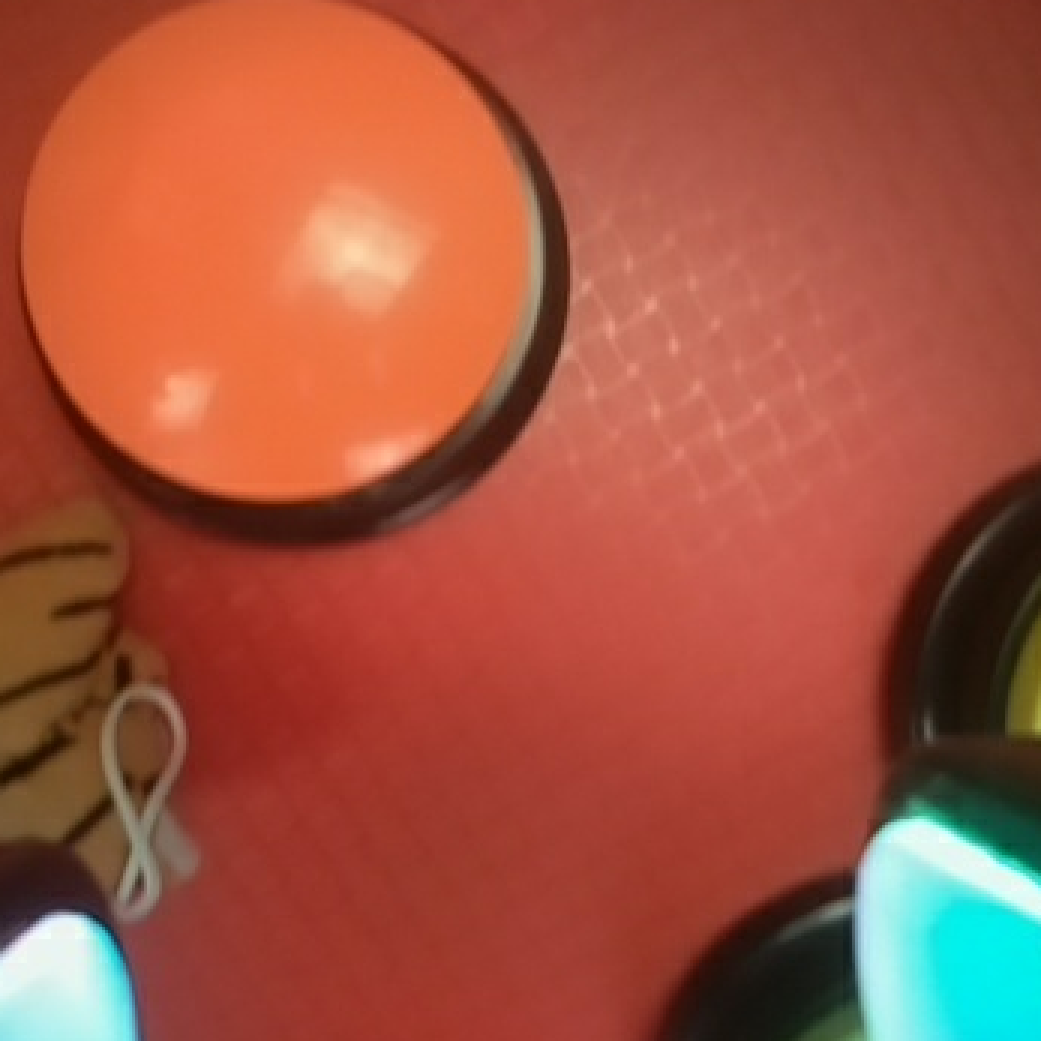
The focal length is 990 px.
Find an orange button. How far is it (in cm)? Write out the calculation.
Location: (292, 292)
Opposite edges: (45, 138), (542, 386)
Size in pixels = √((542 − 45)² + (386 − 138)²) = 555 px
Real size ≈ 8.0 cm
Distance from the camera = focal length × real size / size in pixels = 990 × 8.0 / 555 = 14.3 cm
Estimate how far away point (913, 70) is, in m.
0.172
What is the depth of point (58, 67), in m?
0.163
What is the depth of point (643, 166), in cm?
17.0
